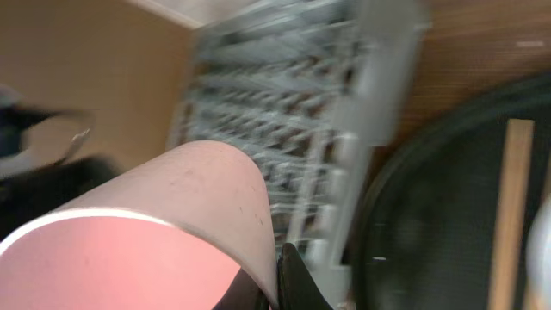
Input: How far from point <455, 294> is point <442, 131>, in millimeters?
Output: 151
Input: How far from point <127, 151> is point <74, 140>, in millimeters?
Output: 136
Input: How far from point <463, 231> is point <491, 26>, in millimeters?
Output: 193
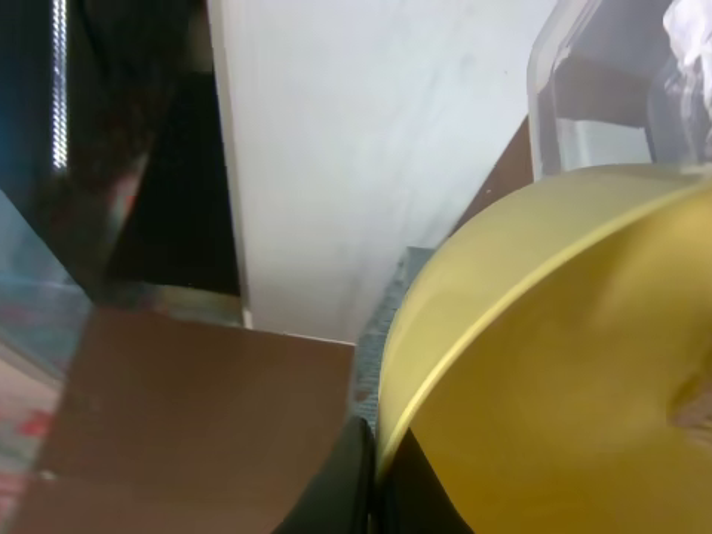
Input: How far from point <111, 249> is point <233, 353>, in millimeters?
Output: 432
Input: How far from point <111, 337> is point <601, 381>, in millimeters?
Output: 1341
Input: How far from point <640, 456> is point <168, 187>, in millimeters?
Output: 1289
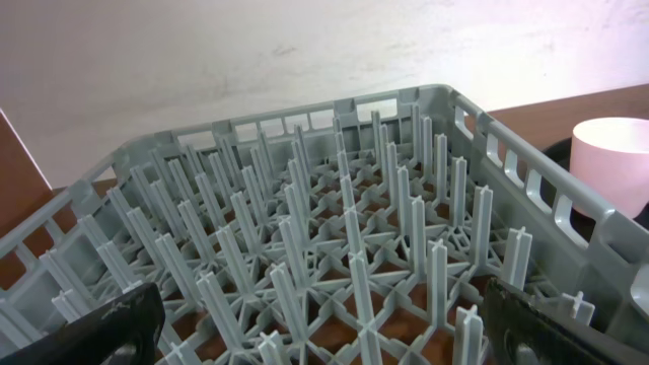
Input: How far from point <55, 287> is point <509, 338>, in millimeters?
Output: 400
Input: How far from point <199, 66> is point <257, 269>, in millimeters?
Output: 385
Input: How far from point <323, 27> is point <261, 331>, in millimeters?
Output: 456
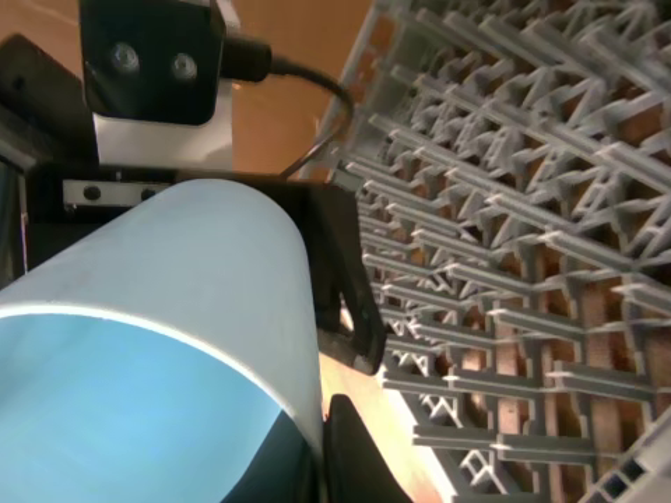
Input: How far from point <193, 90> is point <399, 81>, in millimeters?
Output: 440
Input: How far from point <425, 120> is point <345, 171>, in millimeters?
Output: 112
Input: How far from point <471, 442> is point <206, 257>, in millimeters?
Output: 314
